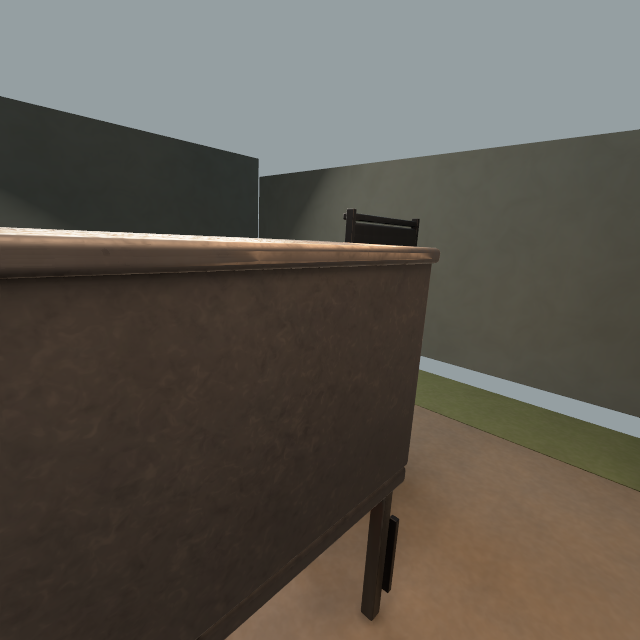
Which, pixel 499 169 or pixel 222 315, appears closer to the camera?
pixel 222 315

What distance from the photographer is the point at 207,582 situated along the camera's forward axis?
84.5cm

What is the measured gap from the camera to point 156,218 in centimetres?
691.9

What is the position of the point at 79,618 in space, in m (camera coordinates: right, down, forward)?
(-0.435, 0.540, 0.638)

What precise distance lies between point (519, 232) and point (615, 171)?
105.4 centimetres

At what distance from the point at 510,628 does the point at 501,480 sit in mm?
1191

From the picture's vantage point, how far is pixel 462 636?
162.7 centimetres

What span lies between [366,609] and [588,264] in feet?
13.778

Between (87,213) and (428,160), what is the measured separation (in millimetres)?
5692

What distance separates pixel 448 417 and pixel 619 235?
2.708m

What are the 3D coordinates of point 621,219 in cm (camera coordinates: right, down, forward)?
(323.3, -107.8, 378.1)

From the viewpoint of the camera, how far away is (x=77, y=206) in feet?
19.561

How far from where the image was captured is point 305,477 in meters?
1.047

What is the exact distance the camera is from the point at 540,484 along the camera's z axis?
8.880 ft

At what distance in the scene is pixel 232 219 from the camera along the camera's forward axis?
8.131m

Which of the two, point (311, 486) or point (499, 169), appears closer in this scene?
point (311, 486)

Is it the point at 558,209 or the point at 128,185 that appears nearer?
the point at 558,209

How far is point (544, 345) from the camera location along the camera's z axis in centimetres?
443.2

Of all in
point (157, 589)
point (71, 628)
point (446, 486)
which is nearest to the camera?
point (71, 628)

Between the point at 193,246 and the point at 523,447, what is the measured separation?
3.537m

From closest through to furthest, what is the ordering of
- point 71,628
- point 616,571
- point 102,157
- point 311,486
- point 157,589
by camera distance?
1. point 71,628
2. point 157,589
3. point 311,486
4. point 616,571
5. point 102,157

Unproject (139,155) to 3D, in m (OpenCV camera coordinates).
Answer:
(-3.323, -3.028, 6.492)

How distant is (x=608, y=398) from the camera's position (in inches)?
159.80
